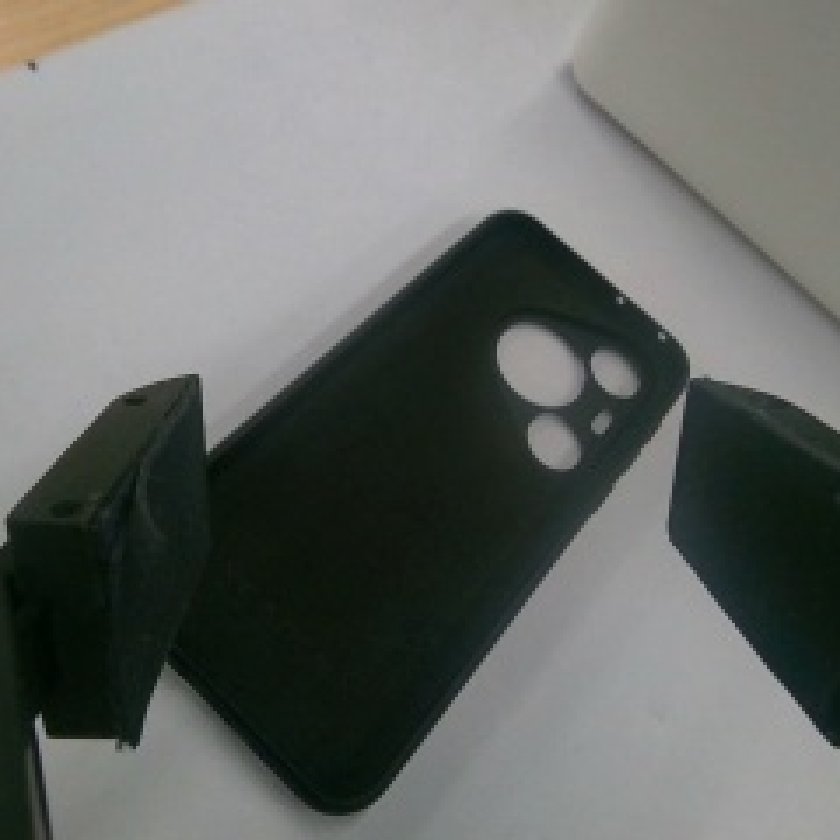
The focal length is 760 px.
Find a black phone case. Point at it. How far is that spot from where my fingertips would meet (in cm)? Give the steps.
Where the fingertips would meet: at (432, 434), depth ≈ 11.2 cm
Black phone case: at (397, 523), depth ≈ 19.2 cm
Ahead = object depth - fingertip depth = 19.2 - 11.2 = 8.0 cm
Right of the fingertips ≈ -0.2 cm
Down from the fingertips ≈ 2.4 cm
Straight-line distance = √(ahead² + right² + down²) = √(8.0² + (-0.2)² + 2.4²) = 8.4 cm
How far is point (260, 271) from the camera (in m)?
0.214
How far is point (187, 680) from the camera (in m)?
0.163
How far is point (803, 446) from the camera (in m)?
0.082
